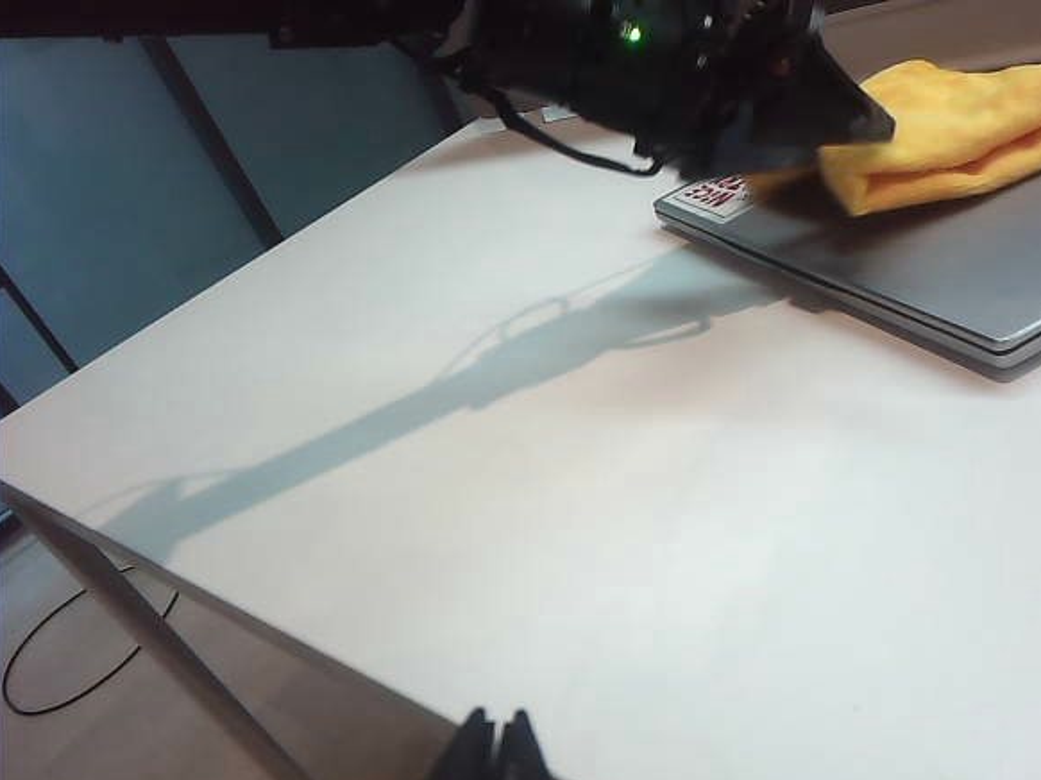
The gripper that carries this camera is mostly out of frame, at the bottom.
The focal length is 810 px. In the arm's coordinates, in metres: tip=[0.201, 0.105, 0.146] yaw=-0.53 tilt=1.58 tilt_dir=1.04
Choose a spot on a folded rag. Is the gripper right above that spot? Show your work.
Folded rag: at (970, 111)
Spot straight below the gripper: below the picture
Gap right in the picture ≈ 0.194 m
Gap up in the picture ≈ 0.395 m
Picture right, in the arm's axes = (cos(yaw), sin(yaw)) = (cos(-0.53), sin(-0.53)) = (0.863, -0.506)
Picture up, in the arm's axes = (-sin(yaw), cos(yaw)) = (0.506, 0.863)
Move = gap right × picture right + gap up × picture up = 0.194 × (0.863, -0.506) + 0.395 × (0.506, 0.863) = (0.367, 0.243) m
Goal = tip + move = (0.201, 0.105) + (0.367, 0.243) = (0.568, 0.348) m
Distance to move = √(0.367² + 0.243²) = 0.440 m
Lined up (within 0.02 m)? 0.440 ≥ 0.02, so no
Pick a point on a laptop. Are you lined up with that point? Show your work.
Laptop: at (997, 260)
Spot straight below the gripper: below the picture
Gap right in the picture ≈ 0.162 m
Gap up in the picture ≈ 0.286 m
Picture right, in the arm's axes = (cos(yaw), sin(yaw)) = (cos(-0.53), sin(-0.53)) = (0.863, -0.506)
Picture up, in the arm's axes = (-sin(yaw), cos(yaw)) = (0.506, 0.863)
Move = gap right × picture right + gap up × picture up = 0.162 × (0.863, -0.506) + 0.286 × (0.506, 0.863) = (0.285, 0.165) m
Goal = tip + move = (0.201, 0.105) + (0.285, 0.165) = (0.486, 0.270) m
Distance to move = √(0.285² + 0.165²) = 0.329 m
Lined up (within 0.02 m)? 0.329 ≥ 0.02, so no
